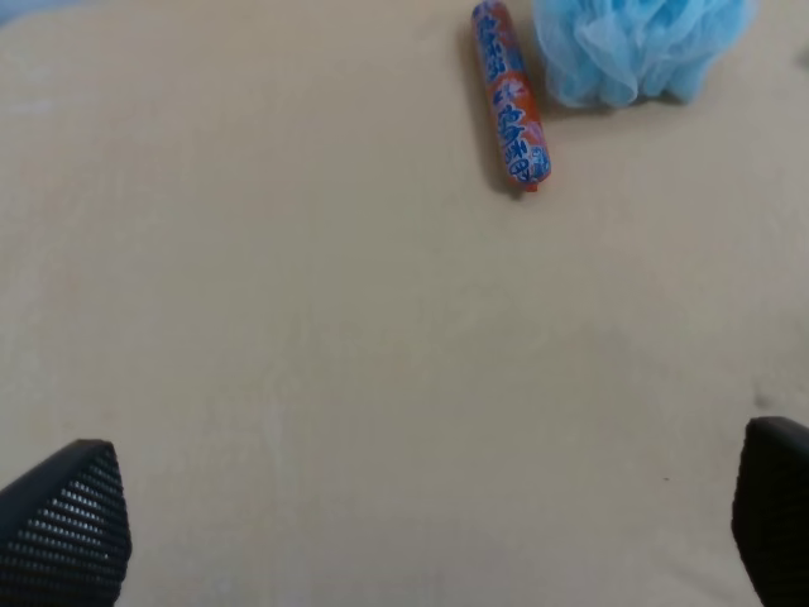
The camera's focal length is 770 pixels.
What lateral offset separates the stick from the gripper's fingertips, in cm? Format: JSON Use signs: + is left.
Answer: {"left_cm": -6.6}
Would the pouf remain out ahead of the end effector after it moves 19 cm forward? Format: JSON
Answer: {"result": true}
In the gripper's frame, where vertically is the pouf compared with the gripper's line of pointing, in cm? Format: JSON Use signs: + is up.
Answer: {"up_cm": 3.0}
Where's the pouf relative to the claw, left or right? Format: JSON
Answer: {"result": "right"}
